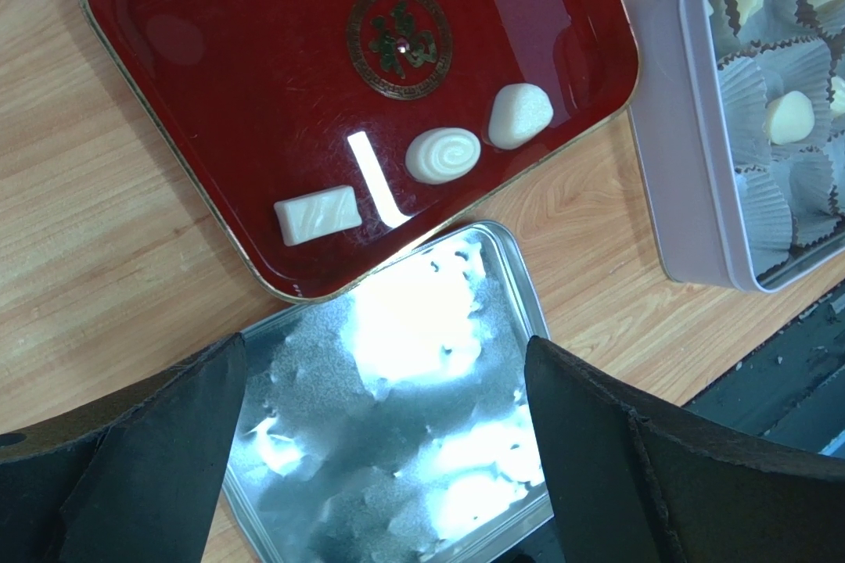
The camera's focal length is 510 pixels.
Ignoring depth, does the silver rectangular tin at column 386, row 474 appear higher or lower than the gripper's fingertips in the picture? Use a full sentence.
The silver rectangular tin at column 386, row 474 is lower in the picture.

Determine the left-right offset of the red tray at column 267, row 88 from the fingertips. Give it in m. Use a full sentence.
Measured left/right from the fingertips, the red tray sits 0.054 metres to the left.

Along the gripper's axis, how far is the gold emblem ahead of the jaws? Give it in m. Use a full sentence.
Depth-wise, along the approach, the gold emblem lies in front of the fingers by 0.165 metres.

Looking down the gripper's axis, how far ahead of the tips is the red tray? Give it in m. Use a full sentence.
The forward offset of the red tray from the gripper's fingertips along the approach axis is 0.132 metres.

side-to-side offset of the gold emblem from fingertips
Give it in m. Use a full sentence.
Measured left/right from the fingertips, the gold emblem sits 0.005 metres to the right.

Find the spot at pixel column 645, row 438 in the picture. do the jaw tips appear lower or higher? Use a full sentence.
The jaw tips are higher in the picture.

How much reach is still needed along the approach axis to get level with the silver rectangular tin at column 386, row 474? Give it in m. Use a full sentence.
The approach-axis offset between the TCP and the silver rectangular tin at column 386, row 474 is 0.016 metres.

